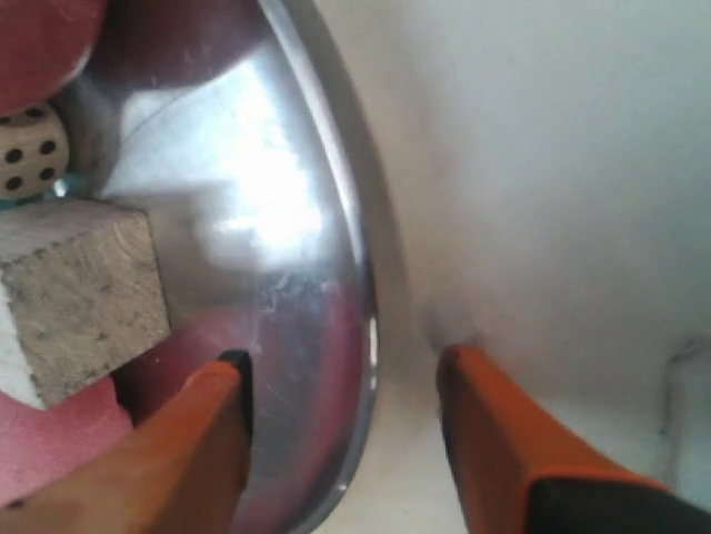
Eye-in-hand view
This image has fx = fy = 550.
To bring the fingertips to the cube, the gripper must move eight centimetres to the left, zero centimetres up and four centimetres forward.
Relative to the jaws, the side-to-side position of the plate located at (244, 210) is three centimetres to the left.
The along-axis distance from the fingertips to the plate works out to four centimetres.
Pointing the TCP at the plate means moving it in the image up.
